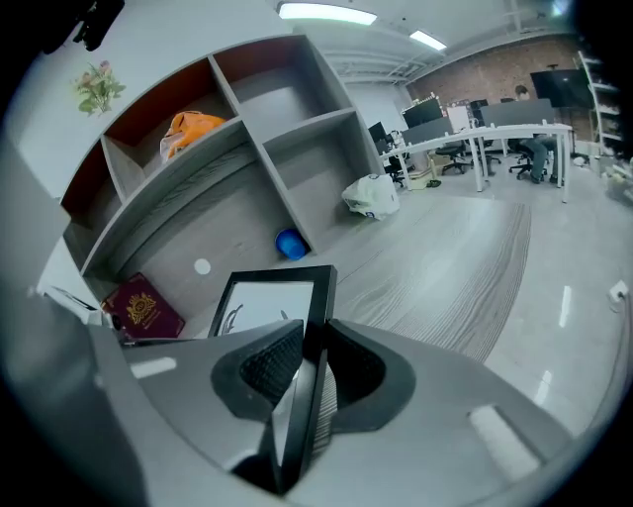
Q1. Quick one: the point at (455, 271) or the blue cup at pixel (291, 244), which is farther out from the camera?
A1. Probably the blue cup at pixel (291, 244).

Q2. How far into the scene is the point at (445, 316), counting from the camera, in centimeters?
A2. Close to 11.4 centimeters.

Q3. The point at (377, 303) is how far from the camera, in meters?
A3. Estimated at 0.172 meters.

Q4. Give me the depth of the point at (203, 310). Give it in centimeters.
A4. Estimated at 39.3 centimeters.

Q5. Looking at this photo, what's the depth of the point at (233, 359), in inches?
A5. About 2.0 inches.

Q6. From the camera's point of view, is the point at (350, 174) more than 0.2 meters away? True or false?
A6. True.

